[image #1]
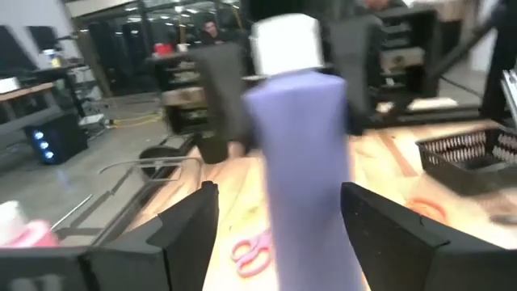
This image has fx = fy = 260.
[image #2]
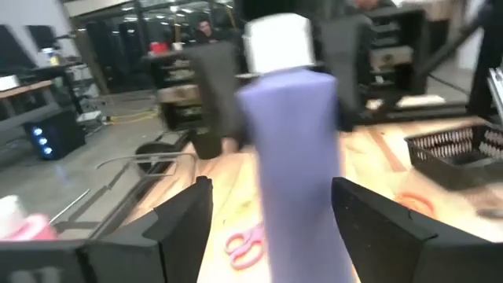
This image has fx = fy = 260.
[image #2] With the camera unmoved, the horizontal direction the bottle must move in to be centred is right.
